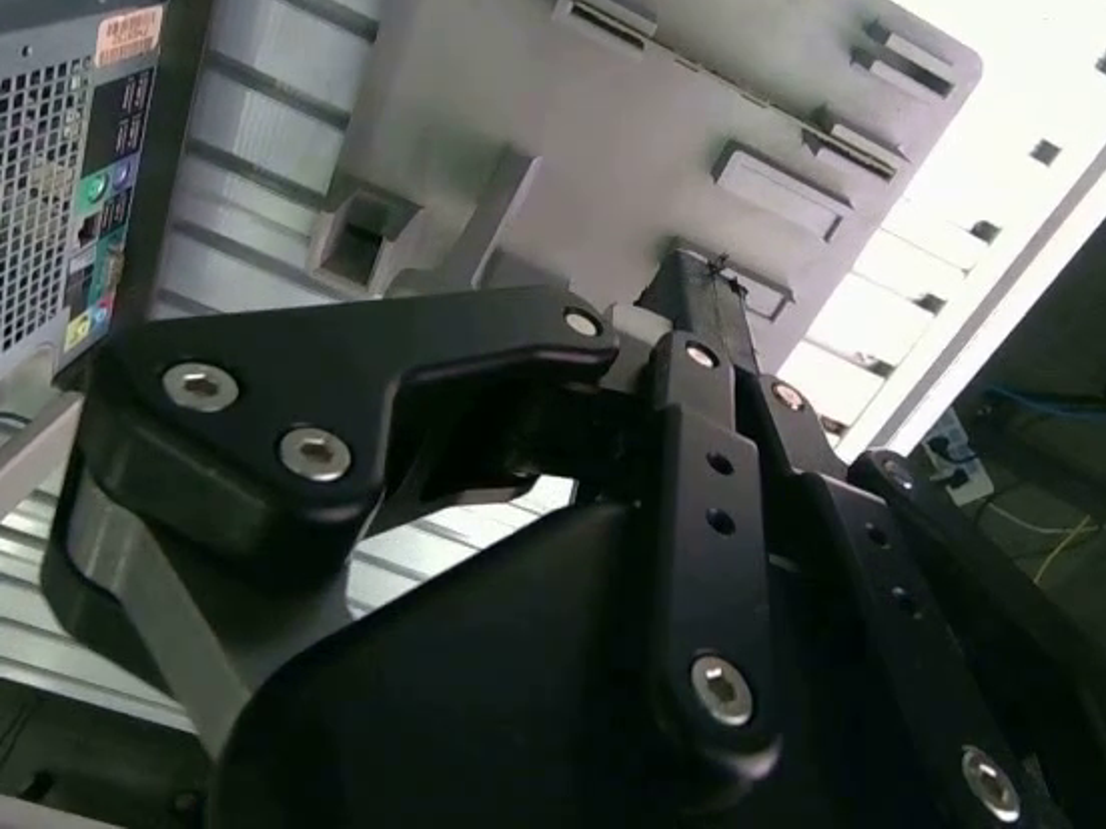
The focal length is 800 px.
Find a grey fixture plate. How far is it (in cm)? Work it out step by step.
Location: (477, 77)
Edge pixels: (383, 18), (907, 184)
Size in the image = sqrt((907 - 383)**2 + (184 - 18)**2) = 550 px
Actual size ~ 22.0 cm
Depth = focal length * actual size / size in the image = 800 * 22.0 / 550 = 32.0 cm
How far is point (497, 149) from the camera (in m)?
0.327
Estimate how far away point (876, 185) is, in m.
0.331
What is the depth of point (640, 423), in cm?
10.6
